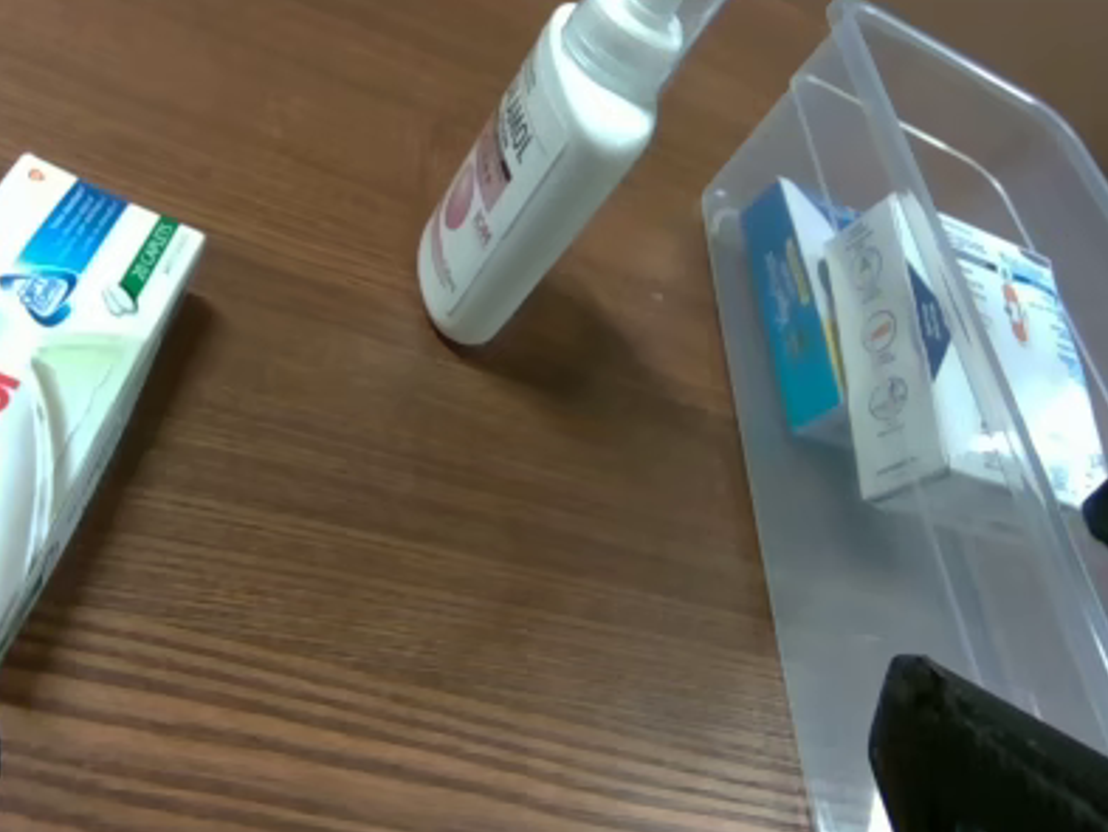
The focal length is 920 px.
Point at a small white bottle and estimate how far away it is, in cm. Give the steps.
Position in the image: (565, 136)
Edge pixels: (518, 76), (641, 151)
Apparent size = sqrt((641 - 518)^2 + (151 - 76)^2) = 144 px
True size: about 3.9 cm
Distance from the camera = focal length * true size / apparent size = 920 * 3.9 / 144 = 24.9 cm
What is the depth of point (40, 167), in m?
0.235
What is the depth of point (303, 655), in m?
0.221
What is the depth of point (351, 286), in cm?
29.5
